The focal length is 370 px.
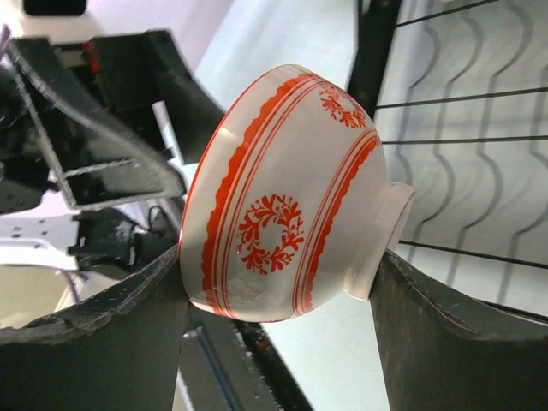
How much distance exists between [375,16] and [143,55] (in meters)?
0.21

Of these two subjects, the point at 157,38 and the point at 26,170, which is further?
the point at 26,170

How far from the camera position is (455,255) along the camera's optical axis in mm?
271

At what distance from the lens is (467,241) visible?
0.881 feet

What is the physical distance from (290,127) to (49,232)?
46.1cm

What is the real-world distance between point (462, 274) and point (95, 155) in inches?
10.21

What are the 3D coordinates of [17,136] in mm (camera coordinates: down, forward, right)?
(-53, 286, -197)

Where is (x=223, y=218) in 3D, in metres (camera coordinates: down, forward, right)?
(0.004, 0.110, -0.015)

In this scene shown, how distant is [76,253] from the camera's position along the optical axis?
0.46m

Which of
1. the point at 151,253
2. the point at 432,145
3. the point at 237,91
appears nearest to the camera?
the point at 432,145

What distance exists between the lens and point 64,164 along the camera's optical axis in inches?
8.60

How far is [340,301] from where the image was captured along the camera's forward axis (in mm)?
360

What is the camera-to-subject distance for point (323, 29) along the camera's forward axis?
48.5 centimetres

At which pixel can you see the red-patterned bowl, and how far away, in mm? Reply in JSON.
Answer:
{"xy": [284, 197], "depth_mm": 110}

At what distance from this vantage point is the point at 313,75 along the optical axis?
0.13 meters

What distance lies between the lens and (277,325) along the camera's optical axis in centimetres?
41.0

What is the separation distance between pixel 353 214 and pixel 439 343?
0.05 metres

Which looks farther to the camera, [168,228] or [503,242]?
[168,228]
